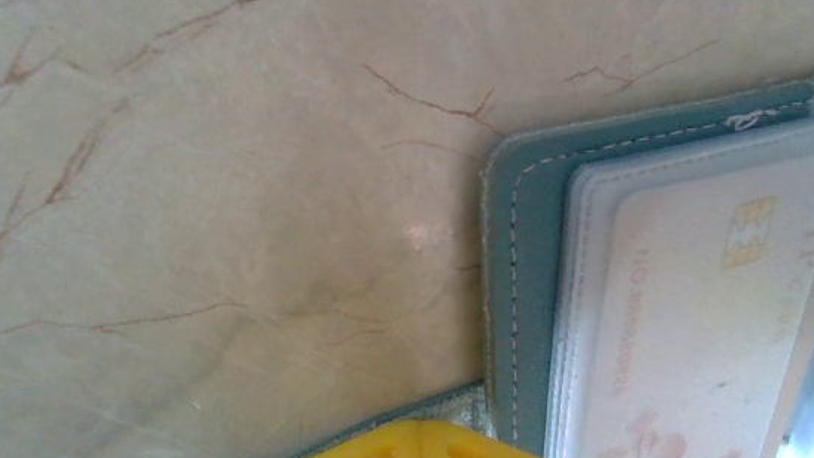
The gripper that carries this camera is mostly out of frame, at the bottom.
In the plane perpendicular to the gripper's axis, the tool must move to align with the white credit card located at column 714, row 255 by 1.8 in right and 1.1 in up.
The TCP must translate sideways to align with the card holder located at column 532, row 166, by 0.6 in right.
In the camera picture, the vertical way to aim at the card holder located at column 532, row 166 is up.
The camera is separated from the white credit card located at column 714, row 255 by 3.6 in.
